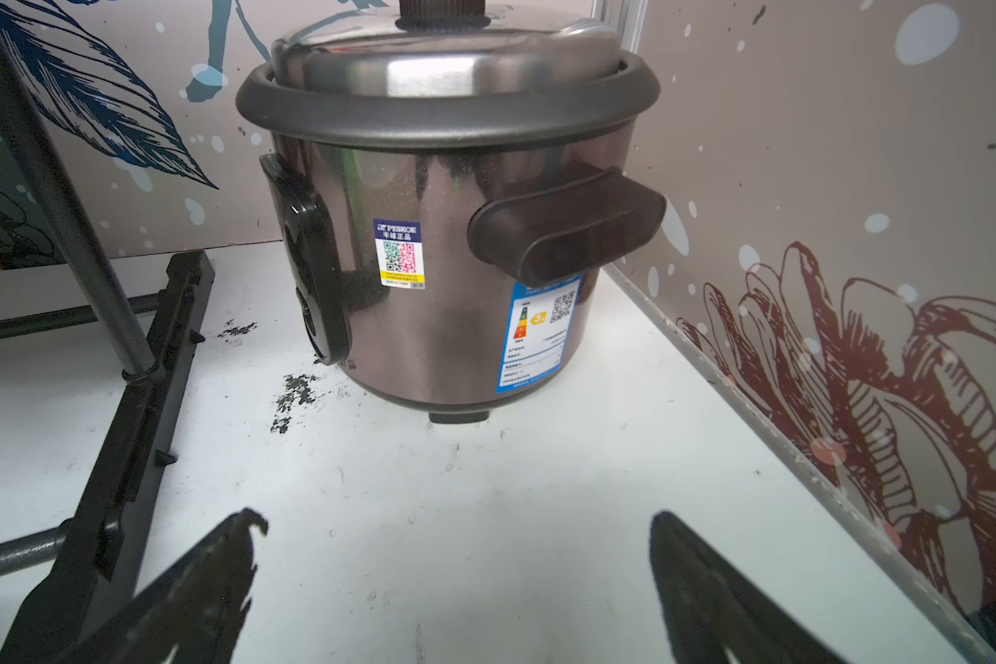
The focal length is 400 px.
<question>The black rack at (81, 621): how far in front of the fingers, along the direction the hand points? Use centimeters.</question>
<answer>2.1 cm</answer>
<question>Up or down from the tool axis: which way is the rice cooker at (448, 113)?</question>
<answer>up</answer>
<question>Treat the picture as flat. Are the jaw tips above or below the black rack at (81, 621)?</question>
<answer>above</answer>
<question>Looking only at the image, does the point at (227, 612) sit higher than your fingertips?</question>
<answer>no</answer>
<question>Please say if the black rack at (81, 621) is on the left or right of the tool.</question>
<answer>left</answer>
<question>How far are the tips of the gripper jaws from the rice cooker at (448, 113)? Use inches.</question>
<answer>4.7 in</answer>
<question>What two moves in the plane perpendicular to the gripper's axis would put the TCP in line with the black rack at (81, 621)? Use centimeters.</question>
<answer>left 14.1 cm; down 8.0 cm</answer>
